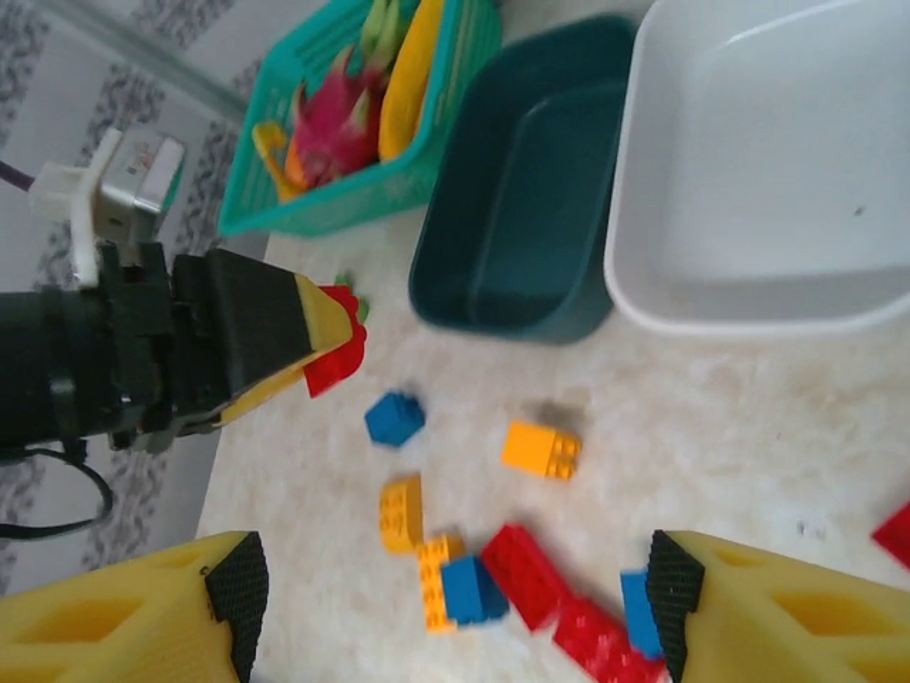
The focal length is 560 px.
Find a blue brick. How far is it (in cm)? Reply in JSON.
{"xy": [395, 419], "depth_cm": 47.2}
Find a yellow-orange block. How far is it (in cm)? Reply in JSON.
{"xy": [545, 451], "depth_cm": 36.7}
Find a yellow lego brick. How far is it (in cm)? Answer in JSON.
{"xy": [400, 501], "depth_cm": 45.8}
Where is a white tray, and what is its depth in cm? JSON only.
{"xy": [759, 214], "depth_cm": 34.4}
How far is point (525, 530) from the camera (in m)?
0.384
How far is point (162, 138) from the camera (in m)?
0.241
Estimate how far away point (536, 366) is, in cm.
42.9
